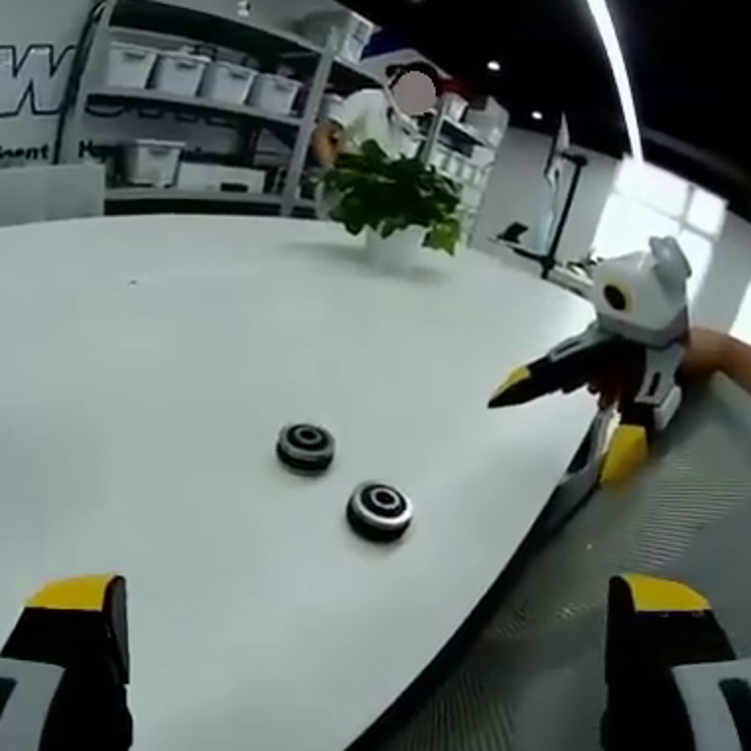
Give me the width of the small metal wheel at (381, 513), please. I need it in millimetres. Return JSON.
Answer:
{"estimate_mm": 41}
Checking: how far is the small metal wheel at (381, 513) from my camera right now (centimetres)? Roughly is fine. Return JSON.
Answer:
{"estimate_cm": 26}
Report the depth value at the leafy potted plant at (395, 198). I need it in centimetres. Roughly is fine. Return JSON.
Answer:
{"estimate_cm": 89}
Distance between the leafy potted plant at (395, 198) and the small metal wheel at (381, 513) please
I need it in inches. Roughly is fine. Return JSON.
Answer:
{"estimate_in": 33}
